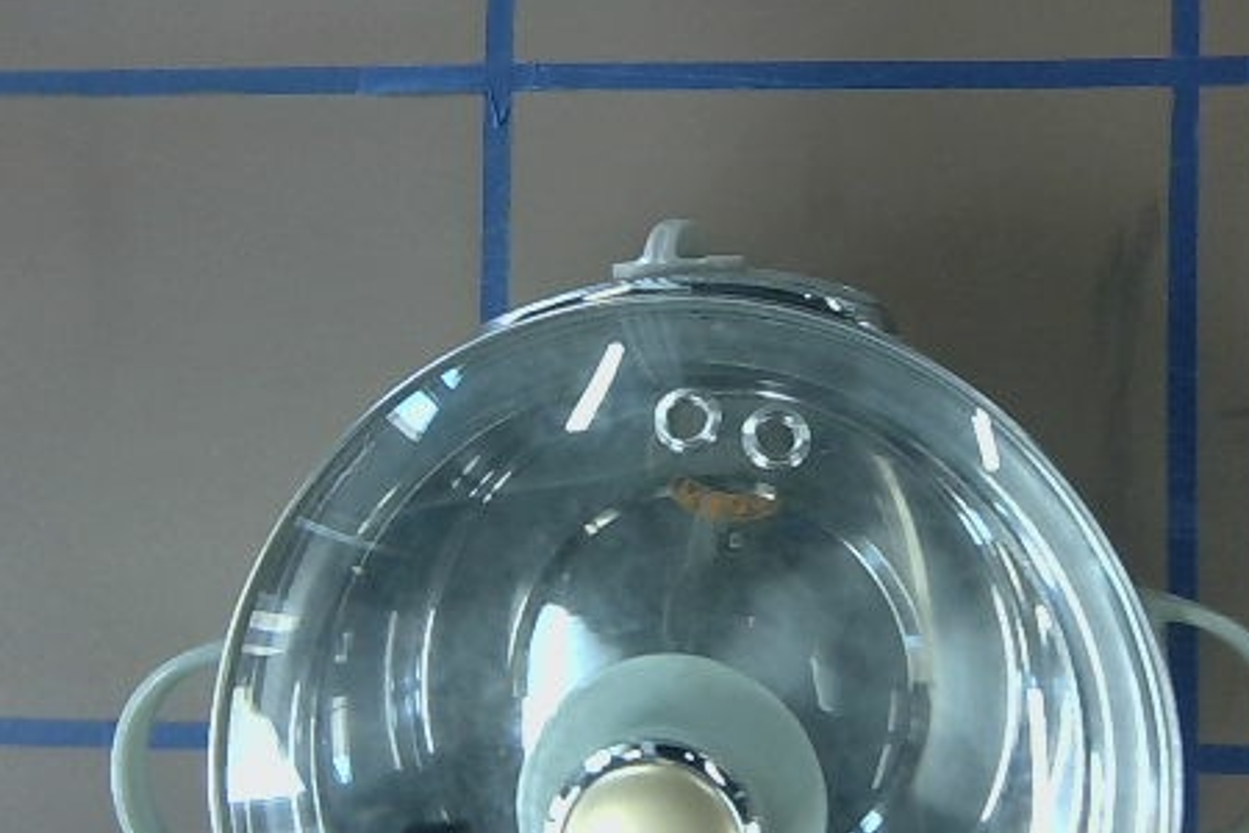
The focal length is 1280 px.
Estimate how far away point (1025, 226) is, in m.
0.45
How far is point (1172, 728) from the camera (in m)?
0.31
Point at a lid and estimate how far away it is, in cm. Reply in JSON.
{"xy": [689, 595], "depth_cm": 39.1}
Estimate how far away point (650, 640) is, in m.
0.39
